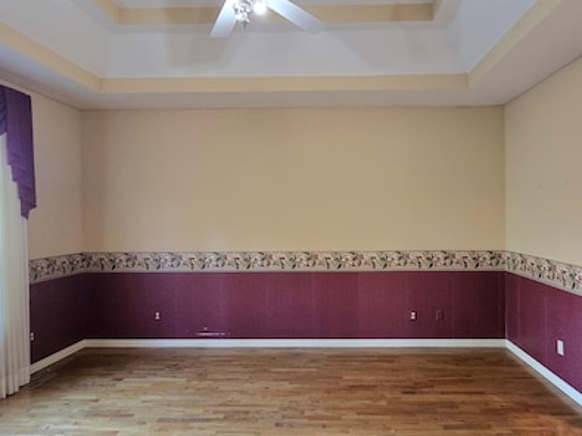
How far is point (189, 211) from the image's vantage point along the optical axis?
15.7ft

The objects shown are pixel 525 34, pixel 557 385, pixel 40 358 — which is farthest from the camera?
pixel 40 358

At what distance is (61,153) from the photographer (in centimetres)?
460

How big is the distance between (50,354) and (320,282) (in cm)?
277

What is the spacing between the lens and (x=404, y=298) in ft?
14.8

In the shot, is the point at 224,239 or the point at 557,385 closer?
the point at 557,385

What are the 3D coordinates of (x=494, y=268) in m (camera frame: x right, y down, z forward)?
(2.23, 0.56, 4.40)

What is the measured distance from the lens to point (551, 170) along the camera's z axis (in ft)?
11.1

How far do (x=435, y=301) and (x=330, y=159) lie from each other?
6.31ft

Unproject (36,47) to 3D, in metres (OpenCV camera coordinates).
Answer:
(-1.87, -1.26, 3.34)

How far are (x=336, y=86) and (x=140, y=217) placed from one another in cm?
261

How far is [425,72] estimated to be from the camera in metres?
3.74

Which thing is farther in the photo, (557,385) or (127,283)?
(127,283)

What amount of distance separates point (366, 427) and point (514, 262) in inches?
96.3

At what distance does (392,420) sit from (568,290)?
1747 millimetres

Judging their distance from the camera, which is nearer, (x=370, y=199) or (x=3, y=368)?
(x=3, y=368)

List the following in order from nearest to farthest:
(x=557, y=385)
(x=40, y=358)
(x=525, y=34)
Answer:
(x=525, y=34) → (x=557, y=385) → (x=40, y=358)

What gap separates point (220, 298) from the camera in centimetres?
476

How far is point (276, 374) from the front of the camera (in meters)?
3.88

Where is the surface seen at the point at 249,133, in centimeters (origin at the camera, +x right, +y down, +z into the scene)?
(-43, -93, 468)

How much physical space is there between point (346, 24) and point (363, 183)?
1.65m

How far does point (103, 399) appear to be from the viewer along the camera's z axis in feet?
11.6

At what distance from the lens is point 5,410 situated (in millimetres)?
3442
